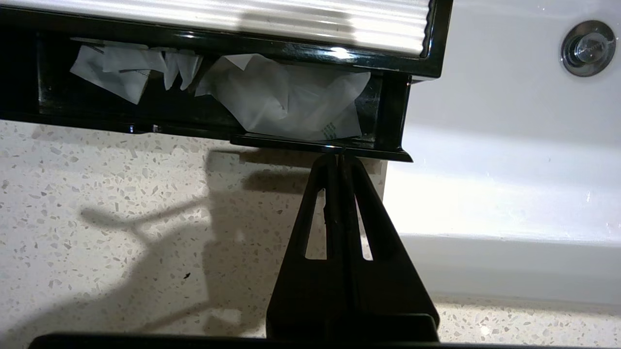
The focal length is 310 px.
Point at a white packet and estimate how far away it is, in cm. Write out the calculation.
Position in the image: (123, 83)
Edges: (77, 58), (144, 88)
Size in pixels = sqrt((144 - 77)^2 + (88 - 58)^2) = 73 px
Real size ≈ 3.9 cm
Depth = focal length * real size / size in pixels = 310 * 3.9 / 73 = 16.6 cm
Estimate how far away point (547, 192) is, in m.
0.342
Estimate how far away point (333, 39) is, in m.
0.132
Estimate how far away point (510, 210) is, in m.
0.340
